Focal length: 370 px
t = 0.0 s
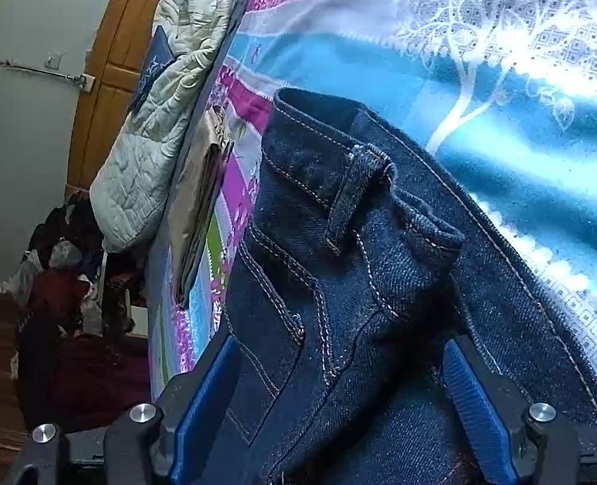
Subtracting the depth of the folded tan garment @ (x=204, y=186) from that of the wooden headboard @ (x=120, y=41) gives 72.5 cm.
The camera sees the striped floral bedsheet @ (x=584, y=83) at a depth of 8.6 cm.
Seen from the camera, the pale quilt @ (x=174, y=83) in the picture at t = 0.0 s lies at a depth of 103.0 cm.
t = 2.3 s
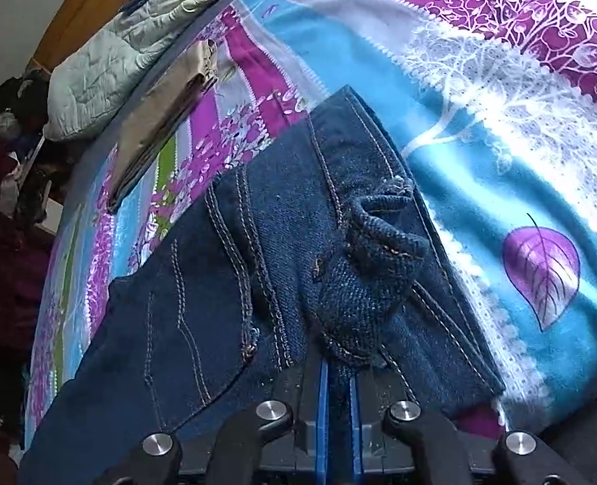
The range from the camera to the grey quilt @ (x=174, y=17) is 93.0 cm.
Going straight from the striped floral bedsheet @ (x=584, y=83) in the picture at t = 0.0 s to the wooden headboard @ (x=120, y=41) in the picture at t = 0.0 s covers 166.7 cm.
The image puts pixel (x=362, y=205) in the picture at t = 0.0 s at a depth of 15.0 cm.
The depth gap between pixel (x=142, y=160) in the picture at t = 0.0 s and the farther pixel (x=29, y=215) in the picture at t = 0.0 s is 40.3 cm.
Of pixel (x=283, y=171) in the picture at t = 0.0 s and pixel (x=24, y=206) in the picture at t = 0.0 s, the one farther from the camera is pixel (x=24, y=206) in the picture at t = 0.0 s.
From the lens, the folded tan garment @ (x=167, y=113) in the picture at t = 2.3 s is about 53.5 cm away.
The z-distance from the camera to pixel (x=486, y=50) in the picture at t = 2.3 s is 18.9 cm.
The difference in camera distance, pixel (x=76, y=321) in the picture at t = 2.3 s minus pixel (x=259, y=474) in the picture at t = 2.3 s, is 47.0 cm.
